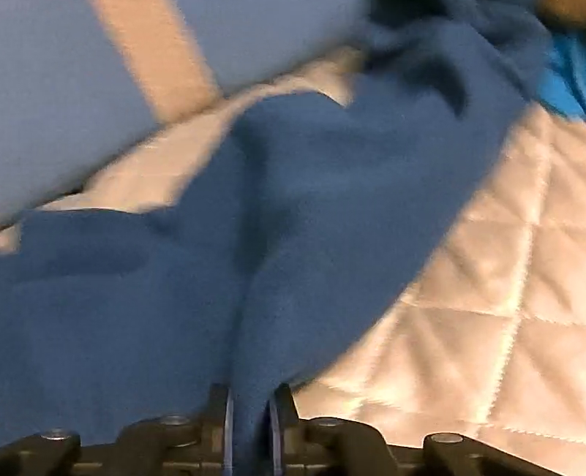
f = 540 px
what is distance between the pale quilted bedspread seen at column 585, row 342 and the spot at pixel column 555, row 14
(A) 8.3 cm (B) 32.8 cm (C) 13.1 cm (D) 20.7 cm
D
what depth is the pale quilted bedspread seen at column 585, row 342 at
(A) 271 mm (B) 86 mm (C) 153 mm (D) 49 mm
C
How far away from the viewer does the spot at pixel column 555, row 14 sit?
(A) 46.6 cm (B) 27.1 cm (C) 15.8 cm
B
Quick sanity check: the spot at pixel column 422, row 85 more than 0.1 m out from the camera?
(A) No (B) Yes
B
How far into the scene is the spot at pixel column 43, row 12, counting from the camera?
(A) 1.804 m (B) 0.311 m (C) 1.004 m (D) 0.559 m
B
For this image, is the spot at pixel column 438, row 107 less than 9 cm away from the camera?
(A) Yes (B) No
B
